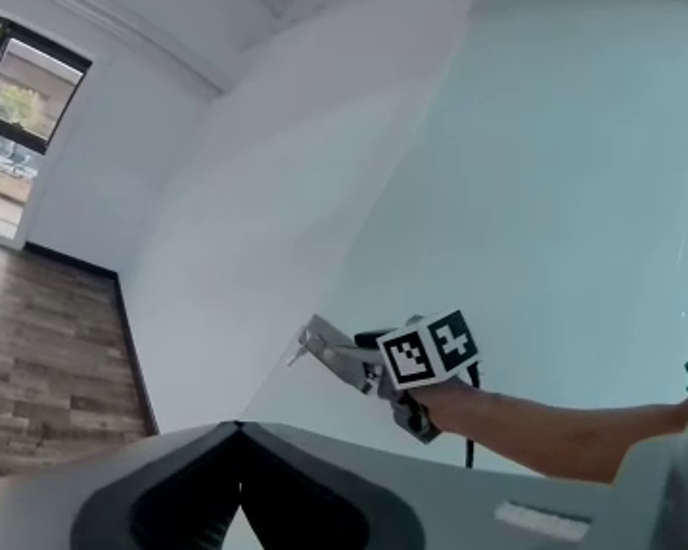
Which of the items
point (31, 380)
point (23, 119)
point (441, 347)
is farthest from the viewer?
point (23, 119)

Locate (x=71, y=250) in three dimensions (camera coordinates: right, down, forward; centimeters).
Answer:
(-226.7, -23.3, 173.0)

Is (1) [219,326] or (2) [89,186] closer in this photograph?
(1) [219,326]

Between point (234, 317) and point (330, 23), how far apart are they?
186.9 centimetres

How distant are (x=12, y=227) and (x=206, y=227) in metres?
1.99

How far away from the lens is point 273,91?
159.5cm

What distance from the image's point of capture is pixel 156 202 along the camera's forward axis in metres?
2.13

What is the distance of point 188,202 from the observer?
5.614ft

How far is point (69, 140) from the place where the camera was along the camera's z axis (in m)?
1.47

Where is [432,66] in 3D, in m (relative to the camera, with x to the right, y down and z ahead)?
(0.363, -0.738, 0.962)

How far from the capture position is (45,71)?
1226mm

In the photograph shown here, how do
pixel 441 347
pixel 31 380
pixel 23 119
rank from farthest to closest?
pixel 23 119, pixel 31 380, pixel 441 347

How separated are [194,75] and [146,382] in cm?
247.1

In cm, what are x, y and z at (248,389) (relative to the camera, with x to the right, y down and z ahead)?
(-30.1, 39.0, 88.9)

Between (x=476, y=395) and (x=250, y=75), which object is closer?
(x=476, y=395)

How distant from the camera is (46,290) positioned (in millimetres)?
1314

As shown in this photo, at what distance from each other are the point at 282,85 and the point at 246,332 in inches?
58.01

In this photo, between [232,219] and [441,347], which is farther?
[232,219]

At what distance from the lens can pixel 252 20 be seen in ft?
6.52

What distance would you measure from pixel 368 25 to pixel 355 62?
1.029 feet

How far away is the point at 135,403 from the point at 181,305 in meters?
0.61

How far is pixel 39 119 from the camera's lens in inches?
52.72

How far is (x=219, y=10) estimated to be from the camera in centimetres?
177.1
